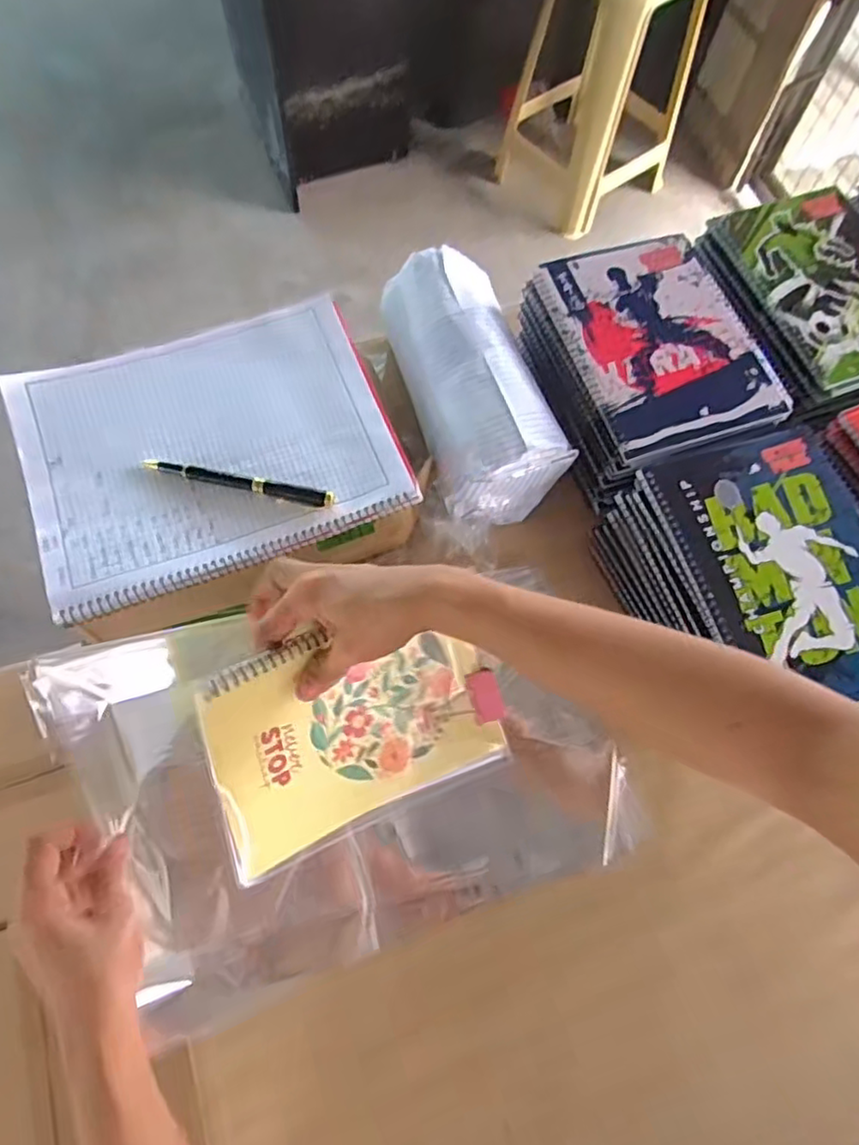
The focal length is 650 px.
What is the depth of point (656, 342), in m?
0.53
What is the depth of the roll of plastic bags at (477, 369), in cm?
56.5
